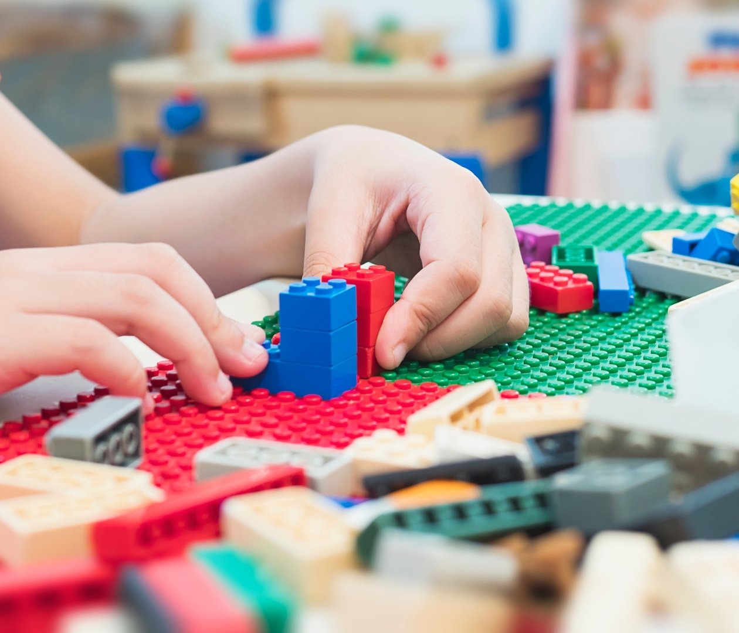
Question: Measured from the camera, is the blue lego brick at 318,305 farther than the spot at pixel 307,528?
Answer: Yep

Question: the spot at pixel 267,422 or the red lego brick at 182,516 nearer to camera
Reply in plain English.
Answer: The red lego brick at 182,516 is closer.

Question: how far between the beige lego brick at 293,537 and the spot at pixel 307,528
Reply in plain English.
Answer: roughly 4 mm

Question: Camera distance of the beige lego brick at 293,537? Reply in plain English.
Answer: Approximately 226 mm.

Question: How far does the spot at pixel 302,400 lie from the point of view of this shot? Reply in plain English.
Answer: 344 mm from the camera.

Question: What's the depth of the white lego brick at 269,453 in this frame? Reply in plain English.
Answer: Close to 280 mm.

